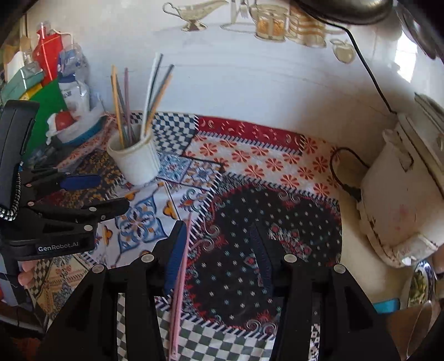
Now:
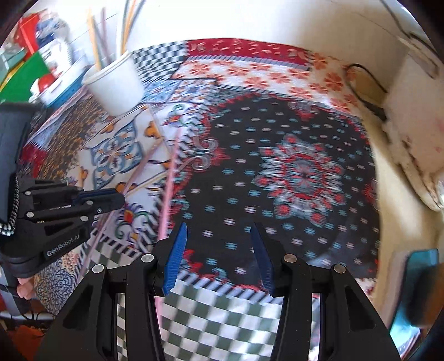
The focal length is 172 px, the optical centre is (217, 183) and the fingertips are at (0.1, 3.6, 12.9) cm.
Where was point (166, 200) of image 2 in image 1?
[182, 270]
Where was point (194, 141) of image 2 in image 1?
[203, 226]
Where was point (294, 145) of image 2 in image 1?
[277, 233]
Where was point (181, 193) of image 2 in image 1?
[193, 266]
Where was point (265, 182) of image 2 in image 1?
[252, 261]
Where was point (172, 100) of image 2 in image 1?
[185, 182]
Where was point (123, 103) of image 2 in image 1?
[143, 177]
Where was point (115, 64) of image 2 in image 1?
[140, 144]
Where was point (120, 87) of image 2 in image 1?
[141, 164]
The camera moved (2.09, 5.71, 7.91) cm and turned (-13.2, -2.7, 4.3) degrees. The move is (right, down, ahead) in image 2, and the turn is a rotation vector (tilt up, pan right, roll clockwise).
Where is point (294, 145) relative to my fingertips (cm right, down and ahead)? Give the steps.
Match in image 1: (277, 233)
Lens distortion: too large to triangulate
Depth ≈ 18.3 cm
Right of the camera ≈ 9.1 cm
Down from the camera ≈ -4.4 cm
From the fingertips = (right, down, depth) - fingertips = (9.1, -4.4, 18.3) - (0.1, 3.6, 12.9) = (9.0, -8.0, 5.4) cm
Is that point where the fingertips would close? no
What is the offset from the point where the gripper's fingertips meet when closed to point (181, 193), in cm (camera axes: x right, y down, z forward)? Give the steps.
Match in image 1: (193, 266)
Lens distortion: too large to triangulate
Depth ≈ 17.3 cm
Right of the camera = (x - centre x) · depth / focal length = (181 - 217) · 17.3 / 172 = -3.6 cm
Down from the camera = (y - centre y) · depth / focal length = (193 - 183) · 17.3 / 172 = 1.0 cm
From the fingertips = (right, down, depth) - fingertips = (-3.6, 1.0, 17.3) - (0.1, 3.6, 12.9) = (-3.7, -2.6, 4.4) cm
Is that point where the fingertips would close? no
